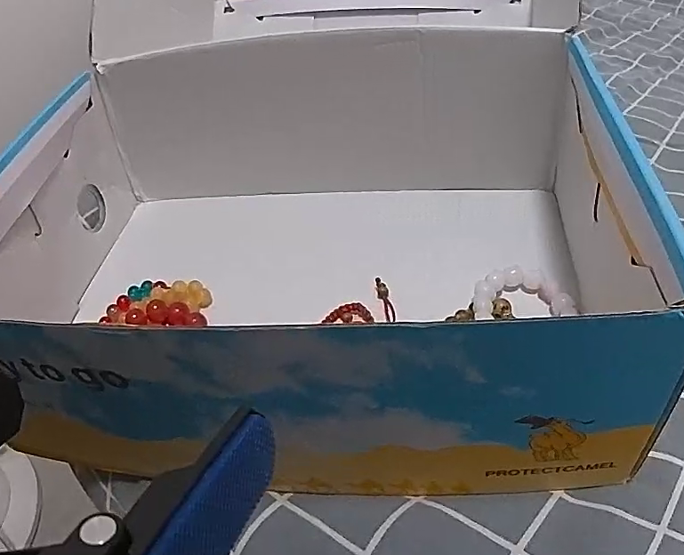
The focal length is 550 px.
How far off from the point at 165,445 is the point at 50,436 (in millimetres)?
76

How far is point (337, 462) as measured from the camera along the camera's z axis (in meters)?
0.206

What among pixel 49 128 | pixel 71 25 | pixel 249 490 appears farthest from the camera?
pixel 71 25

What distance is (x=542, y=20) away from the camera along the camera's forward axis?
1.384ft

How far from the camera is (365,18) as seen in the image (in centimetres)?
52.5

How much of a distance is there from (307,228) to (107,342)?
0.704 feet

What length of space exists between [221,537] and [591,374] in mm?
117

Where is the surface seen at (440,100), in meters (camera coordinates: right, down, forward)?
(0.060, -0.113, 0.334)

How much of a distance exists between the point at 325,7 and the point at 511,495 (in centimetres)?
49.9

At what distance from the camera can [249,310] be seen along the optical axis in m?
0.322

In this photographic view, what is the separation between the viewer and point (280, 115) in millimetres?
360

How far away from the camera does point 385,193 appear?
386 mm

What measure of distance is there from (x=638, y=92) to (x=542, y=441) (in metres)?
0.460

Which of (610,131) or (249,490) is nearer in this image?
(249,490)

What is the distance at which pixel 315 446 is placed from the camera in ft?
0.651

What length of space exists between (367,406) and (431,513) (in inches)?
2.86

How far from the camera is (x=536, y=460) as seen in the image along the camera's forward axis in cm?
19.2

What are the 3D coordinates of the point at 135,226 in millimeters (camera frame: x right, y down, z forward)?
(-163, -37, 405)

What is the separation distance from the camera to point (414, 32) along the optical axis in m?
0.307

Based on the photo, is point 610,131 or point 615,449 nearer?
point 615,449

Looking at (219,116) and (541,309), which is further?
(219,116)

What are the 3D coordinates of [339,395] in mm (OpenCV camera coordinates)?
(-2, 37, 171)

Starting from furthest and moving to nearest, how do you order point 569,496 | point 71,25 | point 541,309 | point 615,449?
point 71,25 > point 541,309 > point 569,496 > point 615,449
